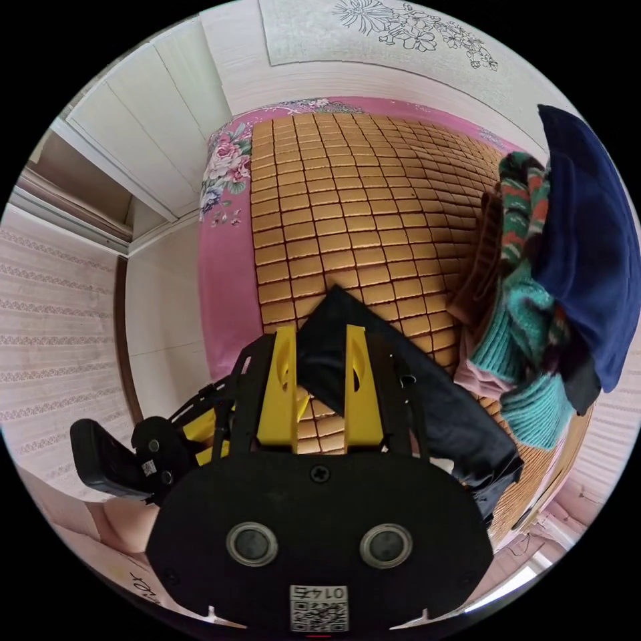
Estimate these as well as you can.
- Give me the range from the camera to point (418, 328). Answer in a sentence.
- From where the picture was taken, point (418, 328) is about 23.5 centimeters away.
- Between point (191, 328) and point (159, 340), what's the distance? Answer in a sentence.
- Point (191, 328) and point (159, 340) sit about 27.7 centimeters from each other.
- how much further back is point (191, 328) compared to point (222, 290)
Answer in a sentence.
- Subtracting the depth of point (222, 290) from that of point (191, 328) gives 65.3 centimeters.
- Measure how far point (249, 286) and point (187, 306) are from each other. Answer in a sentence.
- The real-world distance between point (249, 286) and point (187, 306) is approximately 92.5 centimeters.
